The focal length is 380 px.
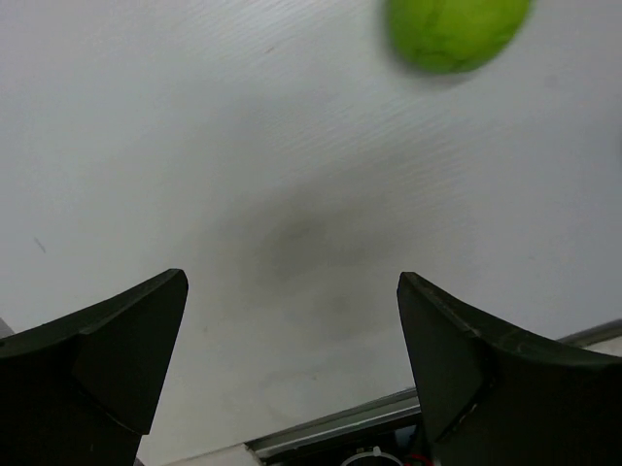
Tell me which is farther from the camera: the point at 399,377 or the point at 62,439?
the point at 399,377

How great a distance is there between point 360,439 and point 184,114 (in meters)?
0.32

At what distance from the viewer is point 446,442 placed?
0.10 metres

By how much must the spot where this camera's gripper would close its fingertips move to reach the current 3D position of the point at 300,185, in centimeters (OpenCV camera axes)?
(0.3, -5.1, 10.9)

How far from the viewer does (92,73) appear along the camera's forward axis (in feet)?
0.76

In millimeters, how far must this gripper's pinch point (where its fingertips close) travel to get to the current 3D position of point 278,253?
132

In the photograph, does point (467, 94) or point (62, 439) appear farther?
point (467, 94)

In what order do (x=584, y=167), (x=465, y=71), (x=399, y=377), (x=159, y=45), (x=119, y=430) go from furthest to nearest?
(x=399, y=377)
(x=584, y=167)
(x=159, y=45)
(x=465, y=71)
(x=119, y=430)

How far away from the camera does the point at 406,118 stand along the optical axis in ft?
0.78

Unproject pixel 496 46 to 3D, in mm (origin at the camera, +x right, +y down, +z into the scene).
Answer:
(87, -87, 171)

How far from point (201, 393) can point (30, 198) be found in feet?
0.69

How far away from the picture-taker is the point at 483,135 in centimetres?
24.2

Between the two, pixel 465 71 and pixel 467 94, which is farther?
pixel 467 94

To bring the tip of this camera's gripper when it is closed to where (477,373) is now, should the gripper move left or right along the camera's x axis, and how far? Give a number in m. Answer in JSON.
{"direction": "right", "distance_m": 0.042}

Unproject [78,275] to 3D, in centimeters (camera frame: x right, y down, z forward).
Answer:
(-17.4, 3.0, 29.2)

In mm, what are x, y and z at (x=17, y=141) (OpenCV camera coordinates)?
(-189, -63, 249)

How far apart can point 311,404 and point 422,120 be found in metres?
0.26

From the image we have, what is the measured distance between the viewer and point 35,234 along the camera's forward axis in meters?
0.28

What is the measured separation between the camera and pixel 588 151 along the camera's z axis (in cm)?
24.4

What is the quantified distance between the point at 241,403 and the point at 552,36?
35.9 cm

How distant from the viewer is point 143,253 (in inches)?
11.14

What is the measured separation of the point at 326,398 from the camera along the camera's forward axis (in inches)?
13.50

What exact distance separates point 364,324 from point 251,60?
20.9 cm

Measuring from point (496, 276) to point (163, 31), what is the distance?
0.914 ft

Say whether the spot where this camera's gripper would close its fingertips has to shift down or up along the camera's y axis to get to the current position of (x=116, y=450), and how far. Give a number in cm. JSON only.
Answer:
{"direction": "down", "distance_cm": 3.9}

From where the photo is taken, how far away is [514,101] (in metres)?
0.23

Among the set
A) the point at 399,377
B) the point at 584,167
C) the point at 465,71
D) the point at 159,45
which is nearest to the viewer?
the point at 465,71
